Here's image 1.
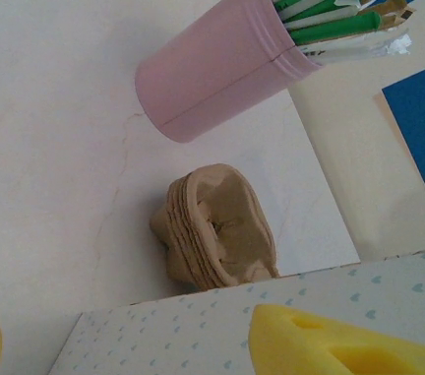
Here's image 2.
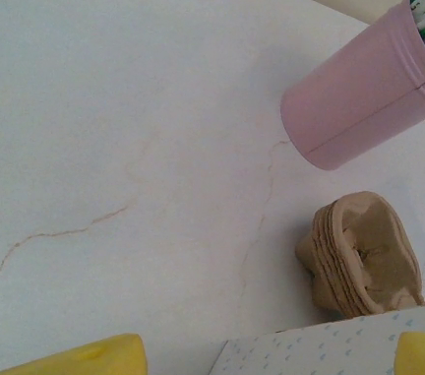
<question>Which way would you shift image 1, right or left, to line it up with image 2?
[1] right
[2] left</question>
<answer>1</answer>
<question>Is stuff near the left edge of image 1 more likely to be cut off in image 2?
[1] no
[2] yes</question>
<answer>1</answer>
